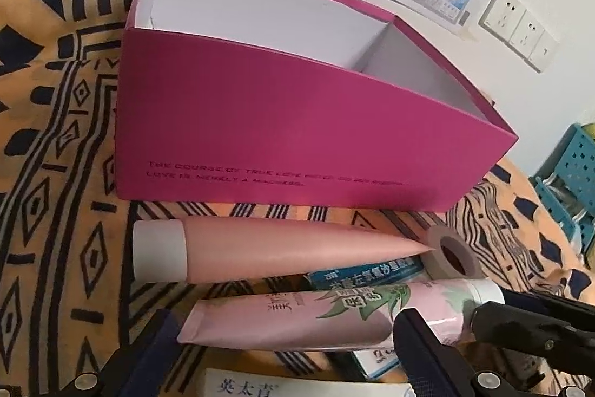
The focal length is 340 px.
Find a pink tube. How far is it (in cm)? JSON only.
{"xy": [341, 318], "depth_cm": 12.0}
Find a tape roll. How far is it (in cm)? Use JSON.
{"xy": [440, 238], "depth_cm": 22.0}
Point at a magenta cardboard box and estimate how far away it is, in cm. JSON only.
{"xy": [265, 86], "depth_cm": 14.3}
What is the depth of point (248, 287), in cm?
17.5
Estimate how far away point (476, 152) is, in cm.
22.6
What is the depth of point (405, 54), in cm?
34.1
